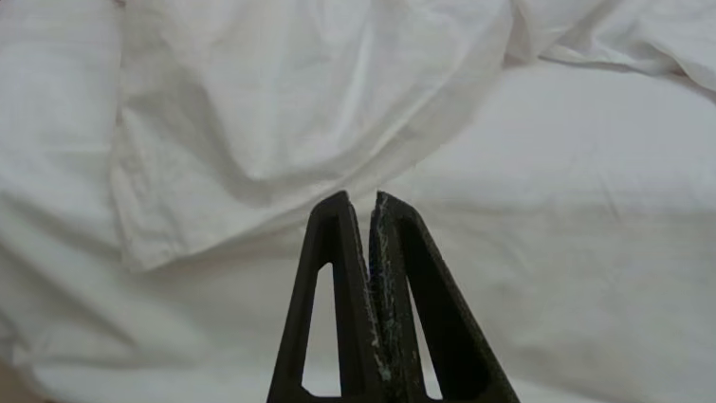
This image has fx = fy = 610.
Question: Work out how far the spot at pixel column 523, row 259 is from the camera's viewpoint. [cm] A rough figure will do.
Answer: 46

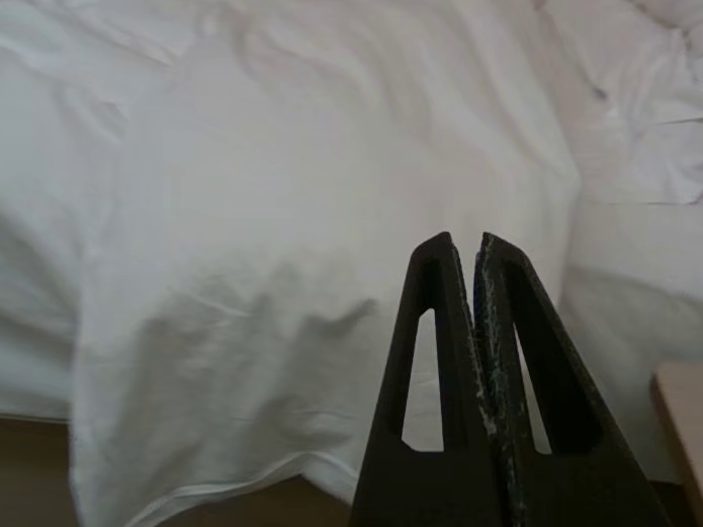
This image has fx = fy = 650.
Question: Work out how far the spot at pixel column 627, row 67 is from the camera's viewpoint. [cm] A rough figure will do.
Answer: 73

